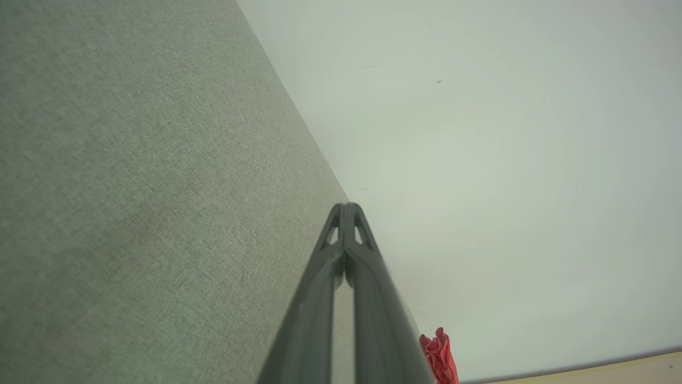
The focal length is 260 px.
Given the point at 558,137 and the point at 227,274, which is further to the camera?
the point at 558,137

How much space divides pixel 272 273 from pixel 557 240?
805 mm

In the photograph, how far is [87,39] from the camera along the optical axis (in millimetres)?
138

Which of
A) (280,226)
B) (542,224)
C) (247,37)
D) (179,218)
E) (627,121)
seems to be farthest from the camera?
(542,224)

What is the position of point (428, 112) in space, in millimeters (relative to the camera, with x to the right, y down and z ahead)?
(181, -188, 536)

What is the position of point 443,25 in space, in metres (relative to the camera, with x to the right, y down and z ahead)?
(0.182, -0.318, 0.452)

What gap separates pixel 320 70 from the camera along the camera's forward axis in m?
0.505

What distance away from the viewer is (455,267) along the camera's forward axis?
0.768 m

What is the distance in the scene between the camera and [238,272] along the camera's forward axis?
186 mm

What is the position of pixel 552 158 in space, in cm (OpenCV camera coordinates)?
(47.6, -10.0, 56.5)

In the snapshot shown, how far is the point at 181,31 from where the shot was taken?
0.209 m

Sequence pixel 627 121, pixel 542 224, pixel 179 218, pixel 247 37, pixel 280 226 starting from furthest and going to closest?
pixel 542 224 → pixel 627 121 → pixel 247 37 → pixel 280 226 → pixel 179 218

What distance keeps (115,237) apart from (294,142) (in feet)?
0.799

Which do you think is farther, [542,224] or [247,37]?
[542,224]

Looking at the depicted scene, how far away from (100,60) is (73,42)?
0.046 ft

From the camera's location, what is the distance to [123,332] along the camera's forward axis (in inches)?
4.64

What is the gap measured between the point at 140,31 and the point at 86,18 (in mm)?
36

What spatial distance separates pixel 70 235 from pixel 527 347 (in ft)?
4.364

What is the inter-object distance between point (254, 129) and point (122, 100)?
12.3cm

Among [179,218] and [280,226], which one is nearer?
[179,218]

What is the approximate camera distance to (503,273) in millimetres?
768

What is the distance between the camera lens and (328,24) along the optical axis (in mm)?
462

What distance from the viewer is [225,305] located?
16.9cm
